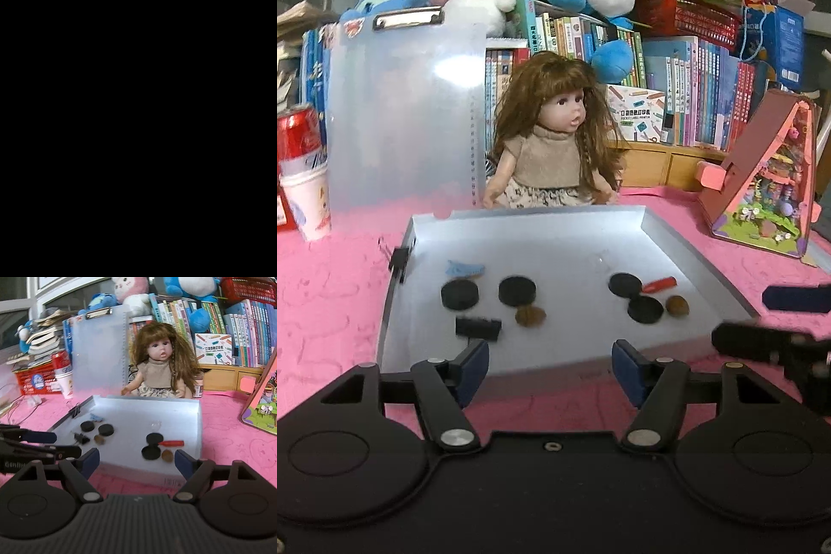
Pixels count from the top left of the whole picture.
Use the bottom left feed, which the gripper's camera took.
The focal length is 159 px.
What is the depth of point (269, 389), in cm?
24.9
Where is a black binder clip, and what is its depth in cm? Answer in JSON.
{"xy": [81, 438], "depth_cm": 30.7}
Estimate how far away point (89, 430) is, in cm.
34.6
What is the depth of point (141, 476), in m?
0.21
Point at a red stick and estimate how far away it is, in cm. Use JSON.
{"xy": [171, 442], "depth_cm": 28.2}
